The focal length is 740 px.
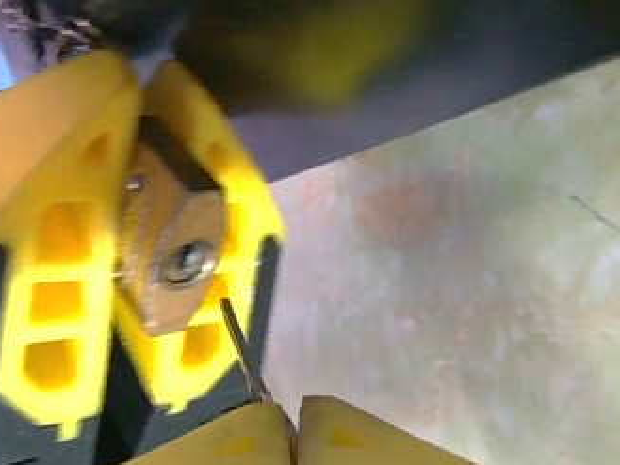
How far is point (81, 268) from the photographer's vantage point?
4.85 inches

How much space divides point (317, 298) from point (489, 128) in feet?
0.833

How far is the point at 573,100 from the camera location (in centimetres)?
23.1

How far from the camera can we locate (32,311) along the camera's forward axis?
122mm

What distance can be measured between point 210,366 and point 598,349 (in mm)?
138

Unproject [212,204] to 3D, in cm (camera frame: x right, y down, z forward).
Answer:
(-1.6, -0.5, 11.6)

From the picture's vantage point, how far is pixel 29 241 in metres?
0.116

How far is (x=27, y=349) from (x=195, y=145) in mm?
45

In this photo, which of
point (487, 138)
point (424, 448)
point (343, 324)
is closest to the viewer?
point (424, 448)

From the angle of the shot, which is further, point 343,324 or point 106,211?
point 343,324

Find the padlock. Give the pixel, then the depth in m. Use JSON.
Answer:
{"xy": [166, 238], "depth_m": 0.116}

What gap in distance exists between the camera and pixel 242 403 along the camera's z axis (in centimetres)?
16.0

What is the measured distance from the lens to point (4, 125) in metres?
0.122

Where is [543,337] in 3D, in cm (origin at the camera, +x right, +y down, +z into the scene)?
(8.0, 3.6, 26.0)

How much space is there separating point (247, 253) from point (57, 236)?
1.50 inches

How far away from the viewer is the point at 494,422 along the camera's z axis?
0.298 metres

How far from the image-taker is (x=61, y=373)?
0.425 feet

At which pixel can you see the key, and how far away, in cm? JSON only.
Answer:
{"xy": [240, 351], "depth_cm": 14.7}

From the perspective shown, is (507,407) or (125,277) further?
(507,407)
